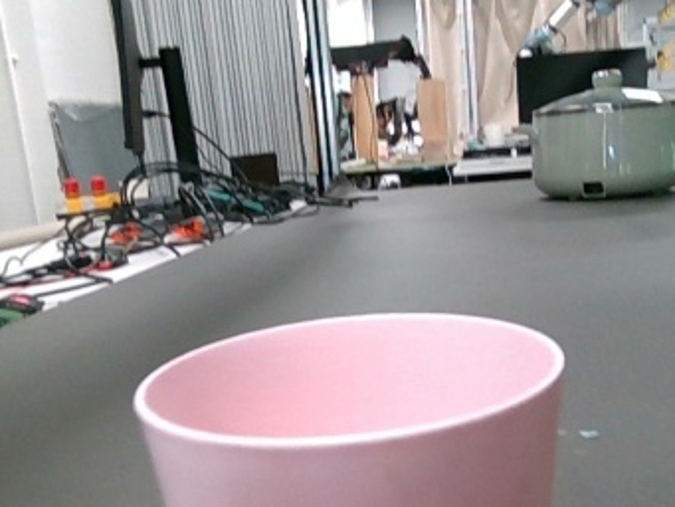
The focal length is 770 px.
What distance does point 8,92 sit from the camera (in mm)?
2681

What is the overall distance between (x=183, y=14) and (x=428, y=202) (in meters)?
1.971

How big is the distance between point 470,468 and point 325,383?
0.207ft

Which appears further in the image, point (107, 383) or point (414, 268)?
point (414, 268)

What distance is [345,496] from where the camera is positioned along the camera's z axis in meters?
0.102

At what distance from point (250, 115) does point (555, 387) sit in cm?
303.8

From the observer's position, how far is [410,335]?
16.4 centimetres

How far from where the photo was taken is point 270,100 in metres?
3.056

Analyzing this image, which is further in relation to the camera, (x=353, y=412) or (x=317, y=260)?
(x=317, y=260)

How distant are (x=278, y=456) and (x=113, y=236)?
125.4 cm

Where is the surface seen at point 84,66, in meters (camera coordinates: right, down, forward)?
(-0.919, -0.673, 2.915)

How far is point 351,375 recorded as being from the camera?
16.5 centimetres

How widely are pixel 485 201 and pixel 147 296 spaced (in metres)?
0.794

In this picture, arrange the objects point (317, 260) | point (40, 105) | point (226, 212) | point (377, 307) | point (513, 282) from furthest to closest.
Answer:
point (40, 105) → point (226, 212) → point (317, 260) → point (513, 282) → point (377, 307)

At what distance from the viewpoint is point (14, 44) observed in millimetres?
2663

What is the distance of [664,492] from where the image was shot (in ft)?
0.789

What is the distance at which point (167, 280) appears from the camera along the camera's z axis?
811 mm

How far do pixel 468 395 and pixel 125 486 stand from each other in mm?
186

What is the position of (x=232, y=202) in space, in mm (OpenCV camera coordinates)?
(-195, -91, 1469)

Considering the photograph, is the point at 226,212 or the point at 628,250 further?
the point at 226,212

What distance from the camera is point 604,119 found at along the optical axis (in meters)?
1.160

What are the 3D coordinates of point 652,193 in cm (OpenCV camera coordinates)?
(50.1, -9.5, 121.1)

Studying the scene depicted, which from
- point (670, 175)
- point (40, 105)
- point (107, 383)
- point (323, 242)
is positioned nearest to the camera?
point (107, 383)
